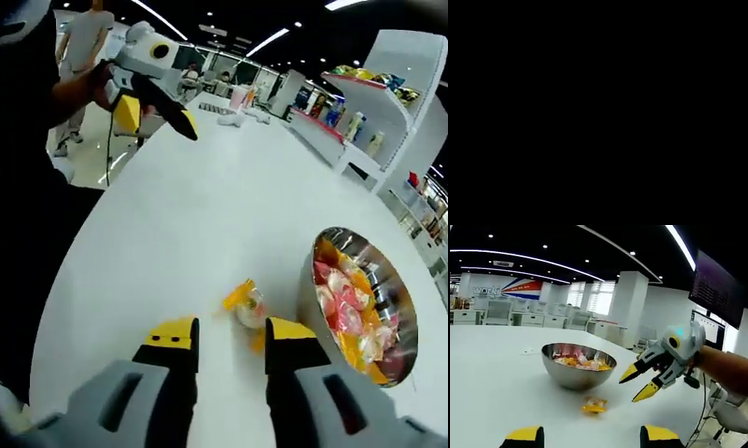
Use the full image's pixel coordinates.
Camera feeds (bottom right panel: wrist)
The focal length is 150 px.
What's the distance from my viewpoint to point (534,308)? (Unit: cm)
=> 236.5 centimeters.
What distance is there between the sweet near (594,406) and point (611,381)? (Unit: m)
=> 0.198 meters.
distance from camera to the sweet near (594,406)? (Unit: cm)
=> 29.0 centimeters.
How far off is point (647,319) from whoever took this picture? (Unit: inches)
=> 206.7 inches.
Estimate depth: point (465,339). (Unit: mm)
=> 502 millimeters.
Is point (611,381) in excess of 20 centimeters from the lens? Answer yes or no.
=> Yes.
